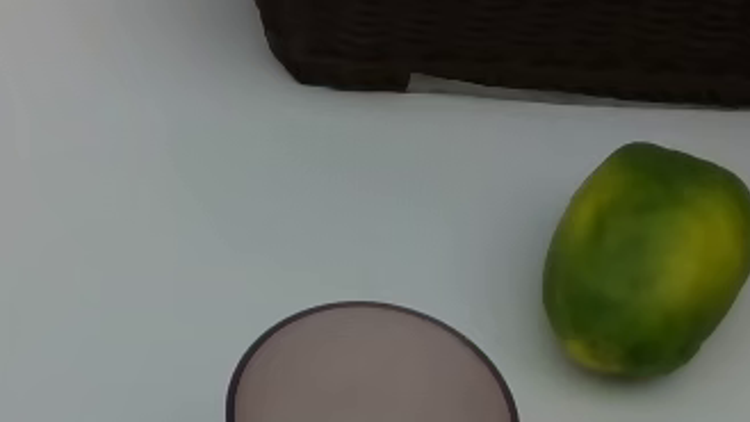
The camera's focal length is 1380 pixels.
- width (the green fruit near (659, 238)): 5.9 centimeters
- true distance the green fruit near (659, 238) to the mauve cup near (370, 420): 12.4 centimeters
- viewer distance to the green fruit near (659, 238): 42.9 centimeters
